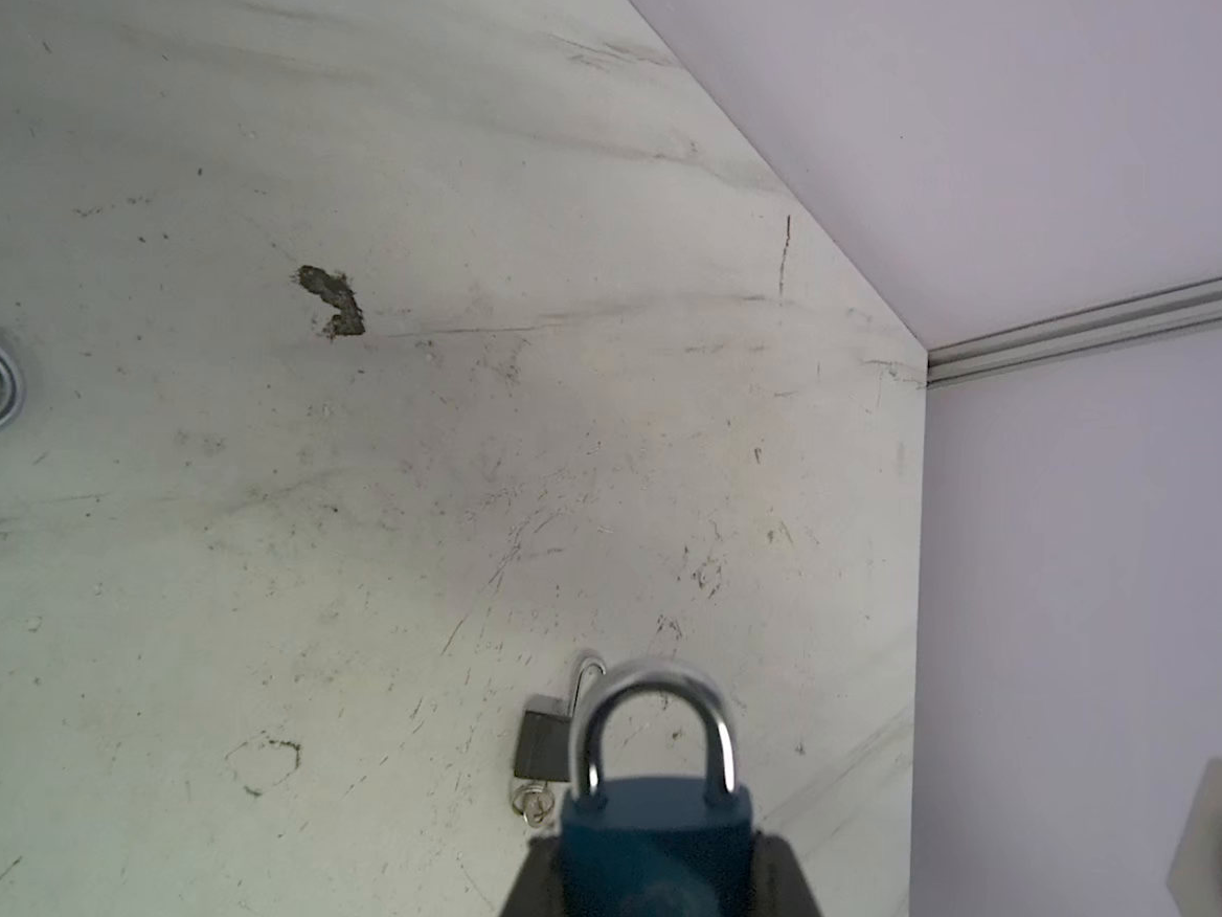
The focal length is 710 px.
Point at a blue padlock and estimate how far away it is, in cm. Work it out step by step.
Pixel: (656, 837)
Endpoints: (561, 828), (753, 835)
Apparent size = √((753 - 561)² + (835 - 828)²) = 192 px
Actual size ≈ 2.3 cm
Depth = focal length · actual size / apparent size = 710 · 2.3 / 192 = 8.5 cm
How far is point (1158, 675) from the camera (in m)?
0.602
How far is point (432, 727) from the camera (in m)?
0.306
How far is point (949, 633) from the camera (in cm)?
72.4
